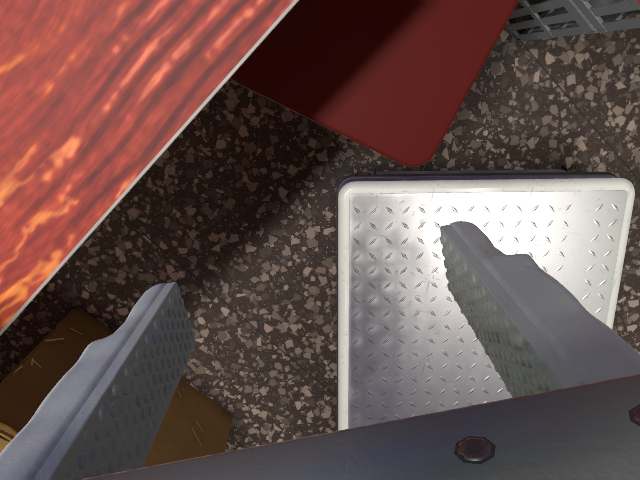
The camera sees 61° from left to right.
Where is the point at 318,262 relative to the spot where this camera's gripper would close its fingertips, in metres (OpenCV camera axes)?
(-0.001, 0.033, 0.991)

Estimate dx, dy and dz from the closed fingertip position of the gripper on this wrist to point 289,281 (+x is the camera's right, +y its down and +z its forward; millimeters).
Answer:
(-64, 75, 1003)

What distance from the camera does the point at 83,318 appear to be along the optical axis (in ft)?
3.875

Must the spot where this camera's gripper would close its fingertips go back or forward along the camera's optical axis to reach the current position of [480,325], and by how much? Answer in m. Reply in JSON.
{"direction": "back", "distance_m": 0.041}

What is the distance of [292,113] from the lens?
3.540 feet

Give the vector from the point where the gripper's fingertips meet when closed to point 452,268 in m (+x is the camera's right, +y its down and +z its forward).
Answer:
(0.043, -0.007, -0.018)

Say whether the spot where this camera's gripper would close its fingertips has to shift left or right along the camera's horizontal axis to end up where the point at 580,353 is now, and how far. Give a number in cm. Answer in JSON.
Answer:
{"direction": "right", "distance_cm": 4.7}

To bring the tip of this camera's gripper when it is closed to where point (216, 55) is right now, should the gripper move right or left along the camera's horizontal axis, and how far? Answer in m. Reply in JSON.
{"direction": "left", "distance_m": 0.063}

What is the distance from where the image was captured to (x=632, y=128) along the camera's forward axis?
3.598ft

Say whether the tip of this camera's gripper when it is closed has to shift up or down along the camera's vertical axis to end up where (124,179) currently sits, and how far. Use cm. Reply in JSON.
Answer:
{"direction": "up", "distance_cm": 5.6}

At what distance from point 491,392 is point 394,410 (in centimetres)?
19.1

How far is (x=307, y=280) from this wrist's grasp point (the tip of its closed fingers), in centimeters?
100.6

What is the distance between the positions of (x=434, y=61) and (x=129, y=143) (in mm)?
402

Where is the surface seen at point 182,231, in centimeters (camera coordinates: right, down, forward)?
(-28.9, -1.8, 115.1)

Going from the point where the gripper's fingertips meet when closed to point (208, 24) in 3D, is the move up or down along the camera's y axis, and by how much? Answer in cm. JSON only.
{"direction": "up", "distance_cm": 14.9}

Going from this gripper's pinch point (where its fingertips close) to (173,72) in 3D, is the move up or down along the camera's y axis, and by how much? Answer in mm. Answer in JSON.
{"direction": "up", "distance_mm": 122}

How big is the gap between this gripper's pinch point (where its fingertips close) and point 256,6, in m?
0.223

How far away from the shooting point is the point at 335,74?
63.7 cm

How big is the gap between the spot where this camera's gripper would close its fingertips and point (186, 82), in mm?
218

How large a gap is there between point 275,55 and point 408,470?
24.30 inches
